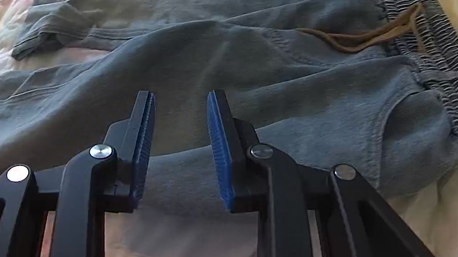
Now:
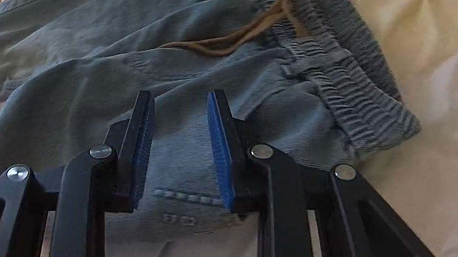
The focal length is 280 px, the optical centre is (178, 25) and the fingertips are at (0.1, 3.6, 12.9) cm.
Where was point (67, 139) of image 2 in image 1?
[191, 102]
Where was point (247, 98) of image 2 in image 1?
[391, 93]
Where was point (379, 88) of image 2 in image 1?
out of view
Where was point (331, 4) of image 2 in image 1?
[440, 30]
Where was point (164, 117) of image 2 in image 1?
[307, 98]
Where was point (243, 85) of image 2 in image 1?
[380, 81]
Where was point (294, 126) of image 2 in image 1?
[425, 125]
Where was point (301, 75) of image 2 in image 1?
[425, 84]
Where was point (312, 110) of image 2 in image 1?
[438, 114]
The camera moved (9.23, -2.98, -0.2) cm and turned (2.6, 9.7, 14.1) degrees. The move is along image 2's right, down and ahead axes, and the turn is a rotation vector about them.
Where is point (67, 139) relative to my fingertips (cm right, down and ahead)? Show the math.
Match in image 1: (191, 102)
Lens distortion: too large to triangulate
Depth ≈ 23.1 cm
Right of the camera ≈ -10.4 cm
Down from the camera ≈ 10.7 cm
From the fingertips = (right, down, depth) - fingertips = (-10.4, 10.7, 23.1) - (0.1, 3.6, 12.9) = (-10.5, 7.1, 10.2) cm
Is that point where the fingertips would close? no
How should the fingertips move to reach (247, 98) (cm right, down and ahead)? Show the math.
Match in image 1: (391, 93)
Lens distortion: too large to triangulate
Depth ≈ 18.9 cm
Right of the camera ≈ 4.9 cm
Down from the camera ≈ 5.2 cm
From the fingertips = (right, down, depth) - fingertips = (4.9, 5.2, 18.9) - (0.1, 3.6, 12.9) = (4.8, 1.6, 6.0) cm
Is that point where the fingertips would close? no
